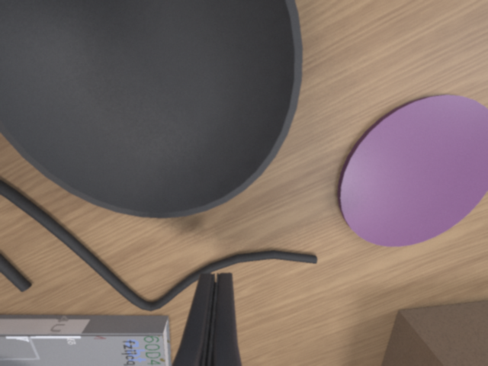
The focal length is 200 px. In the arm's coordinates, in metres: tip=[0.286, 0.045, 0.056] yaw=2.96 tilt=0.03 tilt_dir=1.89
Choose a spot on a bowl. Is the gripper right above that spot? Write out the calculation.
Bowl: pixel (149, 97)
Going straight down, the gripper lands at: (220, 237)
Gap right in the picture ≈ -0.028 m
Gap up in the picture ≈ 0.083 m
Picture right, in the arm's axes = (cos(yaw), sin(yaw)) = (cos(2.96), sin(2.96)) = (-0.984, 0.181)
Picture up, in the arm's axes = (-sin(yaw), cos(yaw)) = (-0.181, -0.984)
Move = gap right × picture right + gap up × picture up = -0.028 × (-0.984, 0.181) + 0.083 × (-0.181, -0.984) = (0.013, -0.087) m
Goal = tip + move = (0.286, 0.045) + (0.013, -0.087) = (0.299, -0.042) m
Distance to move = √(0.013² + (-0.087)²) = 0.088 m
Lined up (within 0.02 m)? 0.088 ≥ 0.02, so no
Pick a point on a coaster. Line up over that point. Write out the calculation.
Coaster: pixel (416, 171)
Going straight down, the gripper lands at: (220, 237)
Gap right in the picture ≈ 0.115 m
Gap up in the picture ≈ 0.043 m
Picture right, in the arm's axes = (cos(yaw), sin(yaw)) = (cos(2.96), sin(2.96)) = (-0.984, 0.181)
Picture up, in the arm's axes = (-sin(yaw), cos(yaw)) = (-0.181, -0.984)
Move = gap right × picture right + gap up × picture up = 0.115 × (-0.984, 0.181) + 0.043 × (-0.181, -0.984) = (-0.121, -0.021) m
Goal = tip + move = (0.286, 0.045) + (-0.121, -0.021) = (0.165, 0.024) m
Distance to move = √((-0.121)² + (-0.021)²) = 0.123 m
Lined up before moving (within 0.02 m)? 0.123 ≥ 0.02, so no
